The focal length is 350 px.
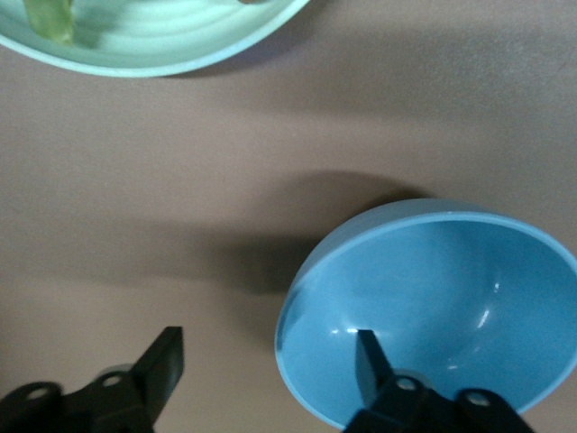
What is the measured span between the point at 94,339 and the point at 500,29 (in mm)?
285

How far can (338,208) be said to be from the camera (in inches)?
7.27

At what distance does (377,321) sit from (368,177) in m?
0.089

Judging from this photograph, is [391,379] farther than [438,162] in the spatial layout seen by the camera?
No

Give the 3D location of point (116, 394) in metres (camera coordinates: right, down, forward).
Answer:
(-0.051, 0.051, 0.102)

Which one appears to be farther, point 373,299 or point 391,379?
point 373,299

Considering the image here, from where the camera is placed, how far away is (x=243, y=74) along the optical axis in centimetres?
15.6

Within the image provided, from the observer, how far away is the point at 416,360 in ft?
0.679

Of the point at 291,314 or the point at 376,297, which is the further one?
the point at 376,297

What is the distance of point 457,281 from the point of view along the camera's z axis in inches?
7.63

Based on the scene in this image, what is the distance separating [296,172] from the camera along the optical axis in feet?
0.577

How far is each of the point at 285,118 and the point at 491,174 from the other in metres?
0.107

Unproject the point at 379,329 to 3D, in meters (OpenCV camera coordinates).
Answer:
(0.053, 0.066, 0.210)

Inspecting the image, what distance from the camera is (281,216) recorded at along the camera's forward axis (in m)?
0.187

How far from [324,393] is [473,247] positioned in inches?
4.32

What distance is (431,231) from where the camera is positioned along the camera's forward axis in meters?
0.182

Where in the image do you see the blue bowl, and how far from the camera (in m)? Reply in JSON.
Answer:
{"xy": [451, 298], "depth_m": 0.198}

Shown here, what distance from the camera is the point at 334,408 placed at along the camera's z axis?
7.21 inches
